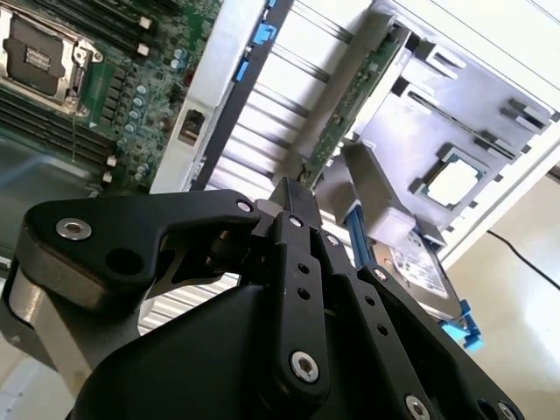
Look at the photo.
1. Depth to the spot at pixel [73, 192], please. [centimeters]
33.5 cm
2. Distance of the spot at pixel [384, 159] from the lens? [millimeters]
371 mm
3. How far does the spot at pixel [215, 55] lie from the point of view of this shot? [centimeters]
16.7 cm
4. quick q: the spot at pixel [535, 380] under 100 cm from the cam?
No
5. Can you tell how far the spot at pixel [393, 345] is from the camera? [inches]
3.1 in
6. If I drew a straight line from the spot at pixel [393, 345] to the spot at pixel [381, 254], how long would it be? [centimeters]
24.4 cm
